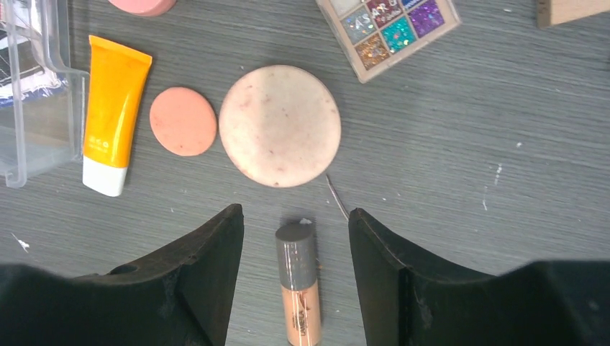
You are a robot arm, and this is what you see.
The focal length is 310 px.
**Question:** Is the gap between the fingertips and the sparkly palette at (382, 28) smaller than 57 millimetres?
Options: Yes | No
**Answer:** No

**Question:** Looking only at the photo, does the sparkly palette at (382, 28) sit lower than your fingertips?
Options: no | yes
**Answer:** no

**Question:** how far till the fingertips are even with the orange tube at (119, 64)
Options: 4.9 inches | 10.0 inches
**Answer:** 4.9 inches

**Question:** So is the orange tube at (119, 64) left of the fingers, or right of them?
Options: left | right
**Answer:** left

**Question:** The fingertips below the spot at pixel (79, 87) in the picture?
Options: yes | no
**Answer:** yes

